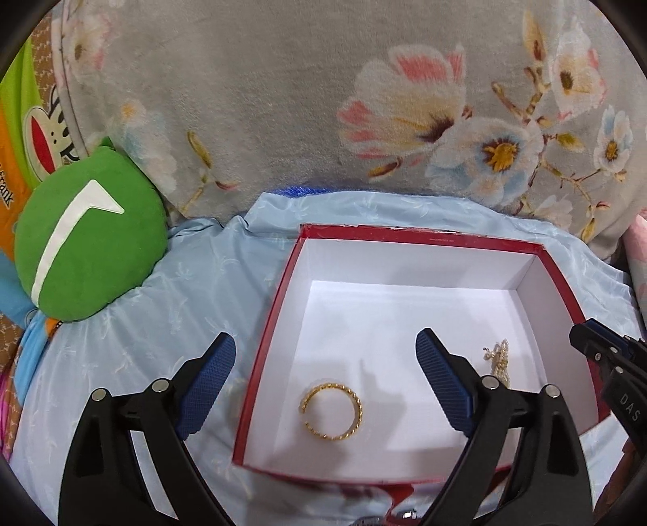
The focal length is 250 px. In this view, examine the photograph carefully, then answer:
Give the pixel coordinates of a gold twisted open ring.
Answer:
(332, 411)

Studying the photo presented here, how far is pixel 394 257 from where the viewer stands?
29.0 cm

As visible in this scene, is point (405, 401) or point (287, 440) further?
point (405, 401)

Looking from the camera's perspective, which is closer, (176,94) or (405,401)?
(405,401)

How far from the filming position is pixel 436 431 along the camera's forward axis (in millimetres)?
180

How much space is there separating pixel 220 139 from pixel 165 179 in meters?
0.14

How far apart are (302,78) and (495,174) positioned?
1.093 feet

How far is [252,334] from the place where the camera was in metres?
0.27

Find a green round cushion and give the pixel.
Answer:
[89, 235]

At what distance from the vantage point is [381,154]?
33.6 cm

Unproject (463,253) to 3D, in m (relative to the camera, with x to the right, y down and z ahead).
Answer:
(0.170, -0.012, 0.269)

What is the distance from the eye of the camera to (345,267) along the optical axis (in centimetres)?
31.0

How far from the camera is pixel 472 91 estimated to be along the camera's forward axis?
0.23 meters

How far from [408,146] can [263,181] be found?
9.13 inches

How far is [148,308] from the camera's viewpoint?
299 mm

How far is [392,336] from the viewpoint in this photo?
267 mm

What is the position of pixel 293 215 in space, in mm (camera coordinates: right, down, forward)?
(-47, -73, 378)

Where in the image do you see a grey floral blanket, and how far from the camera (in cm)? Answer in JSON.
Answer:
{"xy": [283, 101], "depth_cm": 27.7}

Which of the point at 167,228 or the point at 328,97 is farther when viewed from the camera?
the point at 167,228

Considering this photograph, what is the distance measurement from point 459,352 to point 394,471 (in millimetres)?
149

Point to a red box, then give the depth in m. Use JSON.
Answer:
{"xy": [425, 236], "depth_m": 0.265}
